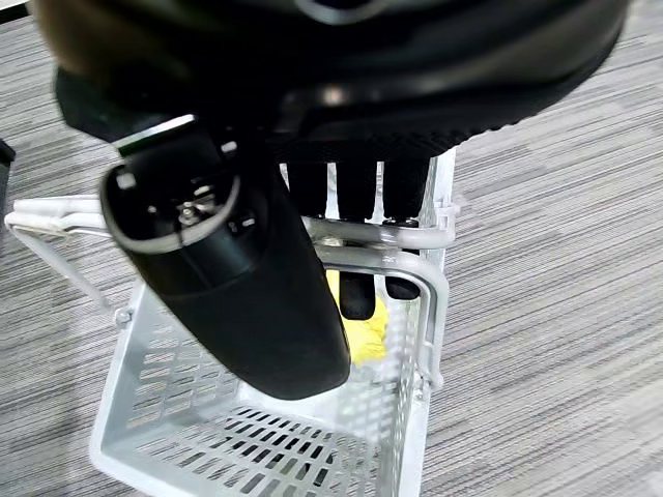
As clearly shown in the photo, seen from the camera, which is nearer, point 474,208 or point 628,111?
point 474,208

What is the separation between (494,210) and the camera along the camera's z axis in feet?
2.503

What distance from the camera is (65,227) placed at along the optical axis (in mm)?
165

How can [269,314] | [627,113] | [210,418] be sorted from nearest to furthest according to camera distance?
[269,314]
[210,418]
[627,113]

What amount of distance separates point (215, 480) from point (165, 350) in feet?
0.396

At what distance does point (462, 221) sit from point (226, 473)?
0.693 meters

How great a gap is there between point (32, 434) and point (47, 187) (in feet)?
2.096

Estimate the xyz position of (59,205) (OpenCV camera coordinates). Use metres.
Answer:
(-0.146, -0.028, 0.166)

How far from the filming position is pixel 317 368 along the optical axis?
0.100 metres

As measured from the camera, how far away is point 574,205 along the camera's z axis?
76.0 cm

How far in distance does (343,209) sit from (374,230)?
1.7 cm

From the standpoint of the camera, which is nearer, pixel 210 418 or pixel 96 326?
pixel 210 418

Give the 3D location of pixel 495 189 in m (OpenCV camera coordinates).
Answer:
(0.420, -0.173, 0.792)

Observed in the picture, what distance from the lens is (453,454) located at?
0.536 m

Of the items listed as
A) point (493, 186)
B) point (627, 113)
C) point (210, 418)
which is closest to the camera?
point (210, 418)

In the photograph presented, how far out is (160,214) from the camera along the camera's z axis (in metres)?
0.061

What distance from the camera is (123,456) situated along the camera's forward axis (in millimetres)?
250

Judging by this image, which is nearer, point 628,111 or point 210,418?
point 210,418

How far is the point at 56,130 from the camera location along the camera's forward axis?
962 mm

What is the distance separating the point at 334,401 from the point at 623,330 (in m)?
0.606

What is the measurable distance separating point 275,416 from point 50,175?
97.6cm

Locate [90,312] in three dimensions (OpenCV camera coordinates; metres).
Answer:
(-0.533, 0.121, 0.688)

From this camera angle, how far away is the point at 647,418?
53.9 centimetres
